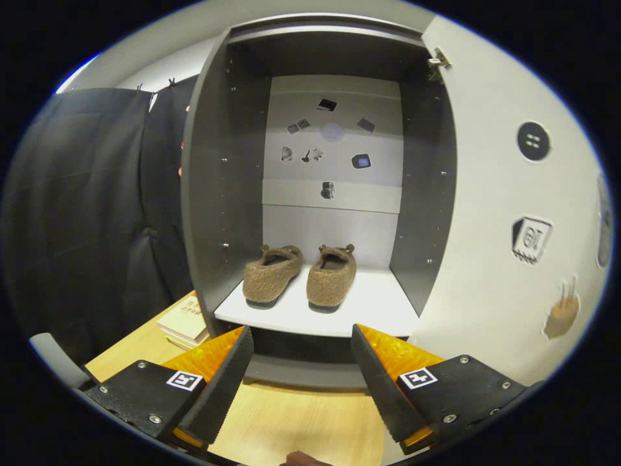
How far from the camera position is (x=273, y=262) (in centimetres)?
38.6

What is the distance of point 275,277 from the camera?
324 millimetres

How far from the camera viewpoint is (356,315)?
12.14 inches

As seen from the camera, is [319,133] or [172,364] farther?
[319,133]

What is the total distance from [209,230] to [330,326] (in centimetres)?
24.6

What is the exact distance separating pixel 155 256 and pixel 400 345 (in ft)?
3.551

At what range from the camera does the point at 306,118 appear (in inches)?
17.91

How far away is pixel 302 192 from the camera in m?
0.497

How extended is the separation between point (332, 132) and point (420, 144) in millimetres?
217

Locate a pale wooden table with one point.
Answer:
(295,423)

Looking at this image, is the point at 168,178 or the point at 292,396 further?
the point at 168,178

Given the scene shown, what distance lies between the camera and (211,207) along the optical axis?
0.299 meters

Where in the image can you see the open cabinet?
(218, 193)

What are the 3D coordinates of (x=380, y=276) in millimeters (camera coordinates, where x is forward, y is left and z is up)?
(460, -160, -112)

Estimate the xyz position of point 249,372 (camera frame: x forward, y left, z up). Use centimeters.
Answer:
(32.7, 12.1, -32.3)

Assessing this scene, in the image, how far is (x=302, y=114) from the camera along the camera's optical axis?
17.84 inches

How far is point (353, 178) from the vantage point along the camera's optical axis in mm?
480

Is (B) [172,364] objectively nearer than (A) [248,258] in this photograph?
Yes

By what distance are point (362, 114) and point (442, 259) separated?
42.7 cm

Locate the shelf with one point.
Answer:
[380, 304]
